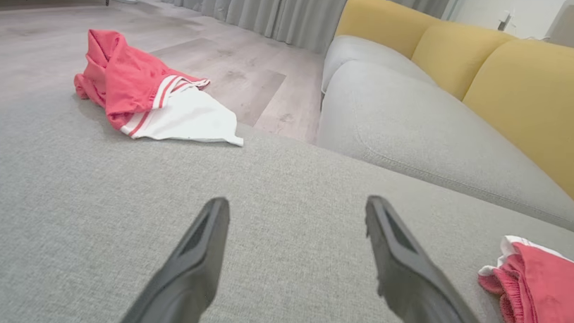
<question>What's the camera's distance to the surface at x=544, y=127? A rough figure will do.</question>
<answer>About 1003 mm.</answer>
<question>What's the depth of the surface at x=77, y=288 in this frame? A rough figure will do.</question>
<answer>About 200 mm.</answer>
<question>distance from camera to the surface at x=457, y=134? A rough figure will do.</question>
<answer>About 835 mm.</answer>
